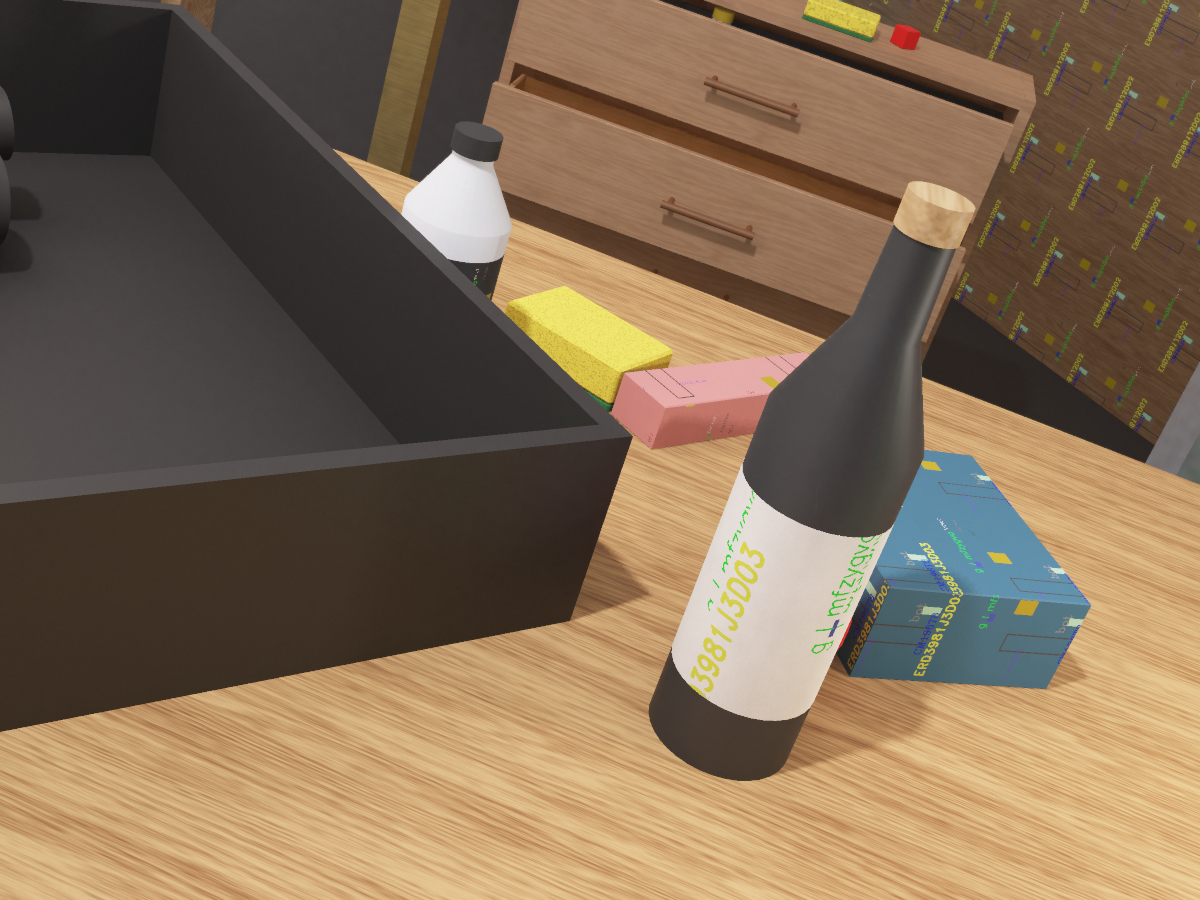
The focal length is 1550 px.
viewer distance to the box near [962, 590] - 34.0 in
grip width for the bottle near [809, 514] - 2.9 in
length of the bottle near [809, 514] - 12.0 in
